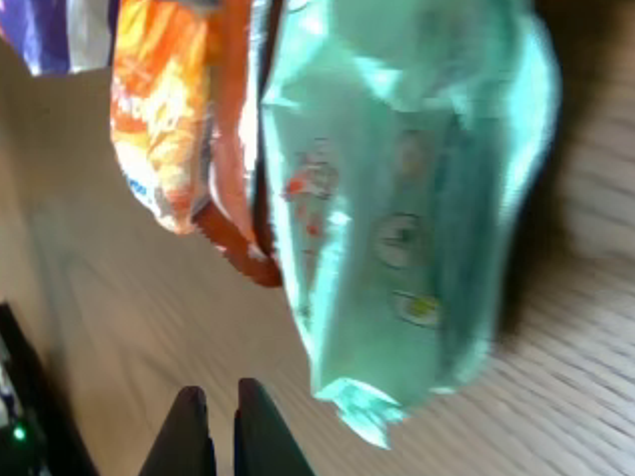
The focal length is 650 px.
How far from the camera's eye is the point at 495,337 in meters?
0.15

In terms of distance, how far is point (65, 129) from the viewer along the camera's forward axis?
378 mm

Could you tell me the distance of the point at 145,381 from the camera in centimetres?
35.2

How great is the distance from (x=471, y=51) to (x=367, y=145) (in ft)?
0.07

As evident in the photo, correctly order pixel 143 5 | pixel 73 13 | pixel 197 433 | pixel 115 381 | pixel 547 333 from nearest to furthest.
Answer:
pixel 197 433 → pixel 547 333 → pixel 143 5 → pixel 73 13 → pixel 115 381

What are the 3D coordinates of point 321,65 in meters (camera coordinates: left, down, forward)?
(0.000, -0.028, 0.106)

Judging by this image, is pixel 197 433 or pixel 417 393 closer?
pixel 197 433

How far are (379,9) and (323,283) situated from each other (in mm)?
46

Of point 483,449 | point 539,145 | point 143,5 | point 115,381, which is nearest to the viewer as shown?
point 539,145

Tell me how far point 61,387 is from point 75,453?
55mm

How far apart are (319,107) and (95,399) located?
1.315 feet

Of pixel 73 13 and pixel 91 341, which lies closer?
pixel 73 13

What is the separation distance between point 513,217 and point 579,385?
0.124ft

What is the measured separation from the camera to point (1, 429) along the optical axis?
0.52 m

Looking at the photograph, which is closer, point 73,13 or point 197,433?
point 197,433

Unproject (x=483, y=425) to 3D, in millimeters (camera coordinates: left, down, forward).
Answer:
(-38, 43, 162)

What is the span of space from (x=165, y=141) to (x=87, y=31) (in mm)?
76

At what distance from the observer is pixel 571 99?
12.7 cm

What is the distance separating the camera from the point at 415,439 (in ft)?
0.60

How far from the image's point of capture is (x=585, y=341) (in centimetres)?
13.6

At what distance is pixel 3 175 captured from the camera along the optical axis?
55.9 cm

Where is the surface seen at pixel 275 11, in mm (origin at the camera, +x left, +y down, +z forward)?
(9, -49, 138)

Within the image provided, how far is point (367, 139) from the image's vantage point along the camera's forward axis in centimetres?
11.2
